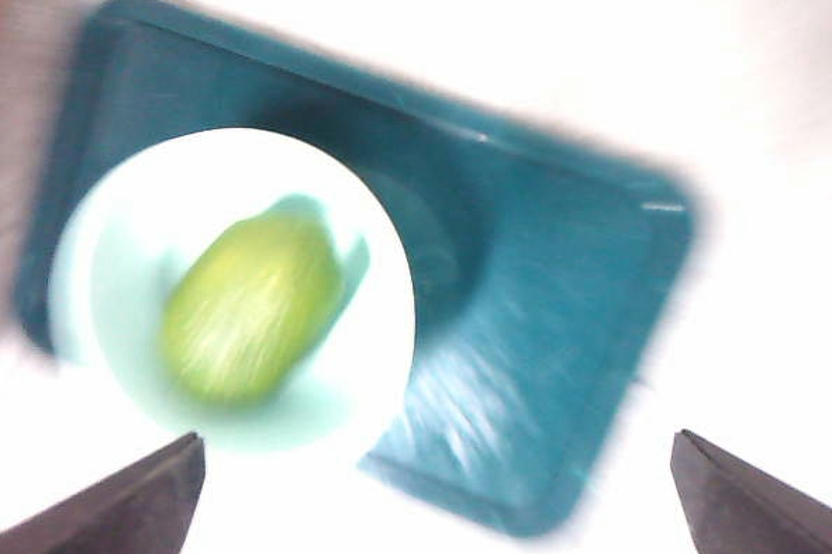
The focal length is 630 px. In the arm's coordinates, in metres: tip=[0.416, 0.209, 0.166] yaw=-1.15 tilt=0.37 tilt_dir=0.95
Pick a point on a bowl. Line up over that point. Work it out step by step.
Bowl: at (117, 258)
Where the gripper would land: (502, 355)
Error right in the image: about -0.132 m
Error up in the image: about 0.037 m
Image right, in the arm's axes = (cos(yaw), sin(yaw)) = (cos(-1.15), sin(-1.15)) = (0.408, -0.913)
Image up, in the arm's axes = (-sin(yaw), cos(yaw)) = (0.913, 0.408)
Move = error right * image right + error up * image up = -0.132 * (0.408, -0.913) + 0.037 * (0.913, 0.408) = (-0.020, 0.136) m
New position = tip + move = (0.416, 0.209) + (-0.020, 0.136) = (0.396, 0.345) m
Distance to move = sqrt((-0.020)^2 + 0.136^2) = 0.137 m
Lined up already (within 0.02 m)? 0.137 >= 0.02, so no
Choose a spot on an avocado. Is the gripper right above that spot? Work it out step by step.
Avocado: at (252, 305)
Where the gripper would land: (502, 355)
Error right in the image: about -0.079 m
Error up in the image: about 0.022 m
Image right, in the arm's axes = (cos(yaw), sin(yaw)) = (cos(-1.15), sin(-1.15)) = (0.408, -0.913)
Image up, in the arm's axes = (-sin(yaw), cos(yaw)) = (0.913, 0.408)
Move = error right * image right + error up * image up = -0.079 * (0.408, -0.913) + 0.022 * (0.913, 0.408) = (-0.012, 0.081) m
New position = tip + move = (0.416, 0.209) + (-0.012, 0.081) = (0.404, 0.290) m
Distance to move = sqrt((-0.012)^2 + 0.081^2) = 0.082 m
Lined up (within 0.02 m)? 0.082 >= 0.02, so no
